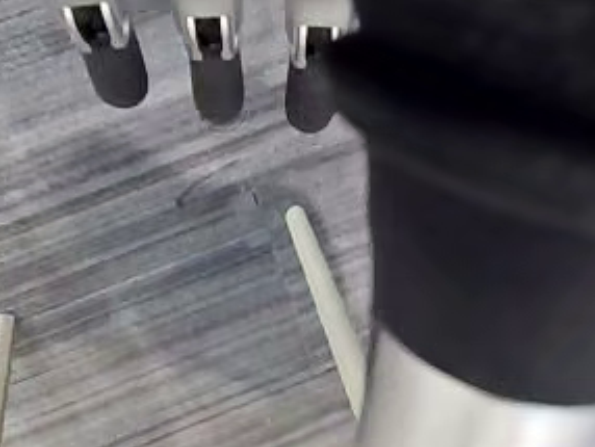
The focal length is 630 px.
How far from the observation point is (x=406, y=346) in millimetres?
100

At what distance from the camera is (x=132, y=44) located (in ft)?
0.442

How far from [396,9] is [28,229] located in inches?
25.38

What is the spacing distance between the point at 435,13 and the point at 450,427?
0.217 feet

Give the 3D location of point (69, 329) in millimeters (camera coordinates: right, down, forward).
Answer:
(-264, 122, 718)

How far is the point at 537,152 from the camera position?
0.071 metres

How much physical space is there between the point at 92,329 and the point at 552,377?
698 mm

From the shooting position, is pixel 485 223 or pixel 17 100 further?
pixel 17 100

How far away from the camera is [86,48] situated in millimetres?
132

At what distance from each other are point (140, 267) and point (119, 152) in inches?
5.51

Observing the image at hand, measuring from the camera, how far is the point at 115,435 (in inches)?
32.18

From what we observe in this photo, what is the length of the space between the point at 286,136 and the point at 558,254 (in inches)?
23.27

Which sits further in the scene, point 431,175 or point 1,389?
point 1,389

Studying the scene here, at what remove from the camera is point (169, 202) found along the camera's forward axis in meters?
0.669

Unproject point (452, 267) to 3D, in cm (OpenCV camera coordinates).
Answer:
(2.1, 0.6, 8.7)

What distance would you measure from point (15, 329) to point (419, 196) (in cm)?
71.2

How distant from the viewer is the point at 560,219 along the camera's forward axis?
75 millimetres

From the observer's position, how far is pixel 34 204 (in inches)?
24.98

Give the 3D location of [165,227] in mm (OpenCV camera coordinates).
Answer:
(-146, 4, 682)

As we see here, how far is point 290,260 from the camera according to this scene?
739 millimetres
